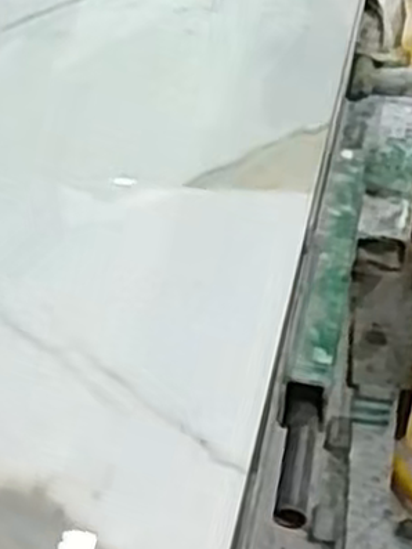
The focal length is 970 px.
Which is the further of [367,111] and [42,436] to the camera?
[367,111]

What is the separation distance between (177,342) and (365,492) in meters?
0.417

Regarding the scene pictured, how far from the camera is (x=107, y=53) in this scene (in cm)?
142.1

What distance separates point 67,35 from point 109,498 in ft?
3.079

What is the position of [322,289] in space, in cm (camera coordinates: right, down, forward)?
(10.5, 1.4, 90.1)

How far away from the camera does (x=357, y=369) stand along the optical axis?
1255 mm

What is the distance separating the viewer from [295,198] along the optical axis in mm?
1011

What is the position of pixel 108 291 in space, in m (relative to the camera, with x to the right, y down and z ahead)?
(-0.093, 0.016, 0.919)

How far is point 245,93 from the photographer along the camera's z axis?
129.2cm

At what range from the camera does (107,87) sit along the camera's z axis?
1.333m

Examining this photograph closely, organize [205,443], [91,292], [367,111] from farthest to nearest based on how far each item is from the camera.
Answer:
[367,111]
[91,292]
[205,443]

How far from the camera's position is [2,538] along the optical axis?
686 mm

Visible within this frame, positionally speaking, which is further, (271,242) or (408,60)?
(408,60)

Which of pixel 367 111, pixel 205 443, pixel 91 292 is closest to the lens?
pixel 205 443

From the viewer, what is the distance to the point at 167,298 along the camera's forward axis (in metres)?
0.900

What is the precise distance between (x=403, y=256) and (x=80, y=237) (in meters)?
0.361

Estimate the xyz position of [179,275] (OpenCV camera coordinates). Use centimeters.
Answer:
(-2.6, 0.2, 92.9)

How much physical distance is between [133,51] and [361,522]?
73.3 cm

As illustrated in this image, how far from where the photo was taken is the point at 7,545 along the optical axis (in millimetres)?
681

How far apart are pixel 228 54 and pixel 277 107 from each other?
0.177 metres

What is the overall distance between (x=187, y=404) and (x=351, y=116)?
0.621 m

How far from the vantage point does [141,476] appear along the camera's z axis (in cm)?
72.1
